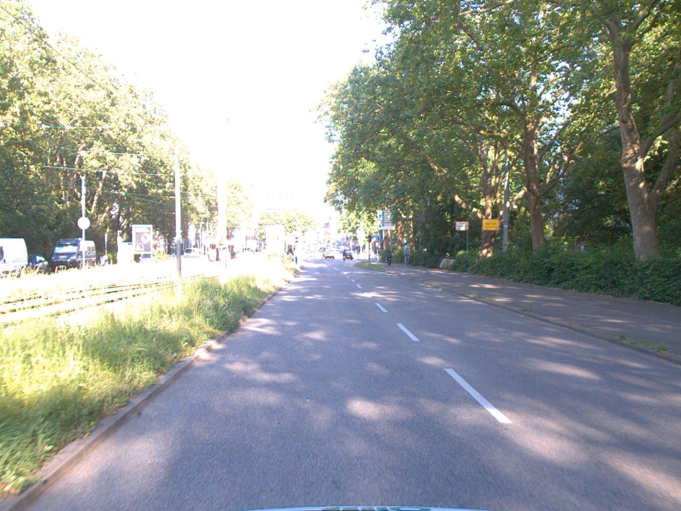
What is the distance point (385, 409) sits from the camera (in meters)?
6.75

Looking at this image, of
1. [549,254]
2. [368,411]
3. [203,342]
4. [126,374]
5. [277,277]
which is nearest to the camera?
[368,411]

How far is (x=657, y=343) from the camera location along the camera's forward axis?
1151 cm

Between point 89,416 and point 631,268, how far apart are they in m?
20.1

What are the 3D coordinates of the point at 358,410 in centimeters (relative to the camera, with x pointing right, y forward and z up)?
(17, 672, -144)

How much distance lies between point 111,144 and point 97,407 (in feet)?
210

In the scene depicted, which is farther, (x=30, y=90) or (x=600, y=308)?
(x=30, y=90)

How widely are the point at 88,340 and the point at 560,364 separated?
6.37 m

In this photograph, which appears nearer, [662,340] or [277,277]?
[662,340]

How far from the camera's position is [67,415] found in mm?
5332

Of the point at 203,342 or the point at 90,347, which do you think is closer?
the point at 90,347

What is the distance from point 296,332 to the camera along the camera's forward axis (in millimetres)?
13140

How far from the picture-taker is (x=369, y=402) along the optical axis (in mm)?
7004

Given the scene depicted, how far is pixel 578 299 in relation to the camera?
21000 millimetres

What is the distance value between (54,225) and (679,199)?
188ft

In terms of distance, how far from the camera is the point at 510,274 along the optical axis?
33.9 m

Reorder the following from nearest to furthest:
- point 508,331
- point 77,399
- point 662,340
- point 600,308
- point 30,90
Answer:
point 77,399 < point 662,340 < point 508,331 < point 600,308 < point 30,90

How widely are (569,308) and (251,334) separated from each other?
371 inches

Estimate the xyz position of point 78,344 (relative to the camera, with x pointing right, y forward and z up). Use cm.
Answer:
(-237, 622, -77)

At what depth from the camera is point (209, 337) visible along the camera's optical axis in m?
11.3

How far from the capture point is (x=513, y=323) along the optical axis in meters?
15.4

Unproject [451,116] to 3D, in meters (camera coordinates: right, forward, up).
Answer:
(4.87, 30.12, 5.83)

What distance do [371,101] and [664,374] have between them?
68.8 ft
